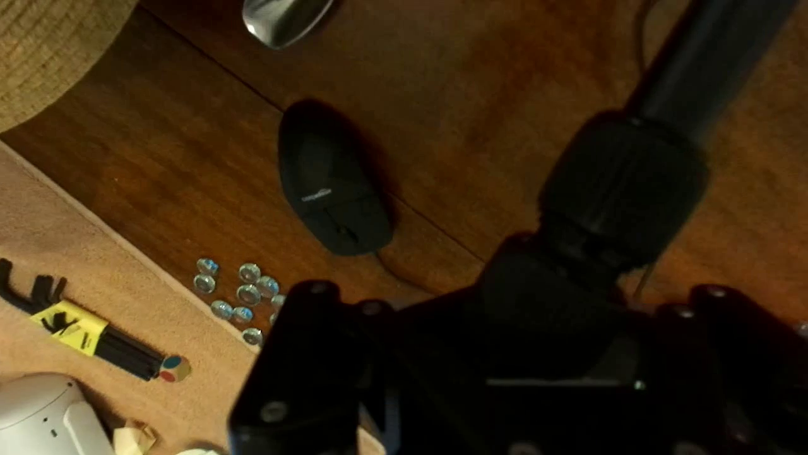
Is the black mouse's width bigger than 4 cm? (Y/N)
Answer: Y
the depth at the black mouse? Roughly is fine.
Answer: approximately 28 cm
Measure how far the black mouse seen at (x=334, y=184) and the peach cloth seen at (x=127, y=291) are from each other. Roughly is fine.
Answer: approximately 27 cm
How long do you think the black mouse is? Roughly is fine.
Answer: approximately 11 cm
